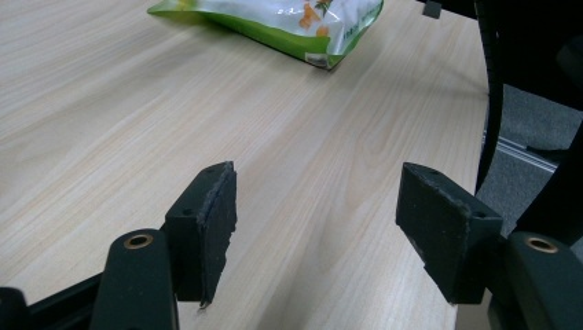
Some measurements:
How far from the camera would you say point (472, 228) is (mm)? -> Close to 70 mm.
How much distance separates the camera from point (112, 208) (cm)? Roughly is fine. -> 16 cm or so.
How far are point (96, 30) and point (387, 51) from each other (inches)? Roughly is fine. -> That's roughly 11 in.
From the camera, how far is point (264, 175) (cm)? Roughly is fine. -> I'd estimate 19 cm.
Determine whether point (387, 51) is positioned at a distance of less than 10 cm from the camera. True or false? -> false
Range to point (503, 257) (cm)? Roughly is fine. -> Its depth is about 7 cm.
